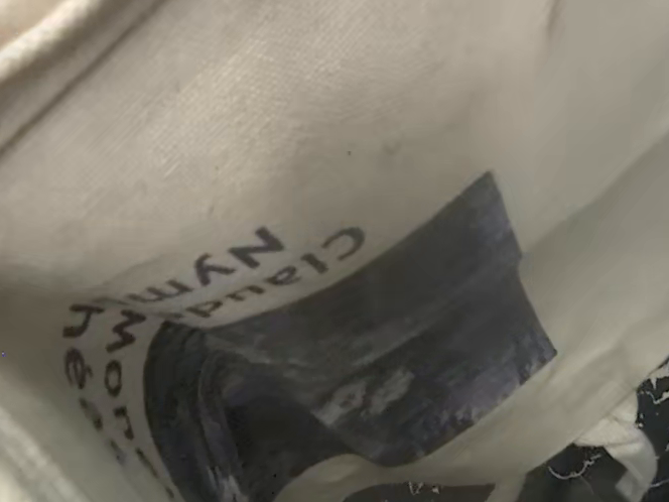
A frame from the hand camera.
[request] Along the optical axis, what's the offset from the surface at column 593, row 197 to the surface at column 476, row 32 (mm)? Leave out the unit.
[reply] -66
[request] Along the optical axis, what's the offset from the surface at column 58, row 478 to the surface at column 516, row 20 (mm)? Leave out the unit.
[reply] 53
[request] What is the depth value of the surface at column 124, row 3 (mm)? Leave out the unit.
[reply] 90
